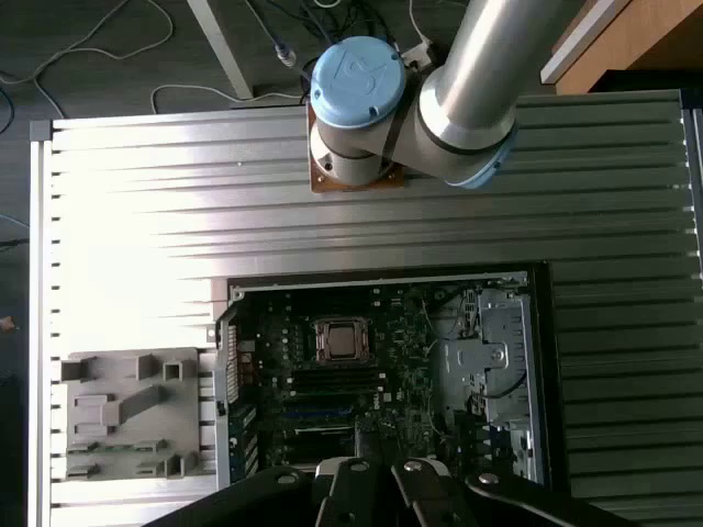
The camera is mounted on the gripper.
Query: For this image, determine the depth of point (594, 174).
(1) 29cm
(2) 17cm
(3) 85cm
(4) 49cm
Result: 4
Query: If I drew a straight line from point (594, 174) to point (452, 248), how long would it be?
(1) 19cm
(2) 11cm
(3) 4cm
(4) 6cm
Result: 1
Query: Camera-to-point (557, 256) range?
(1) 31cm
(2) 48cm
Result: 2
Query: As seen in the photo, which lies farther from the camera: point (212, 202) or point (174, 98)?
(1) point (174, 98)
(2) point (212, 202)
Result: 1
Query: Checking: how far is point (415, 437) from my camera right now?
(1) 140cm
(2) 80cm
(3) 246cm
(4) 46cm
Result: 4
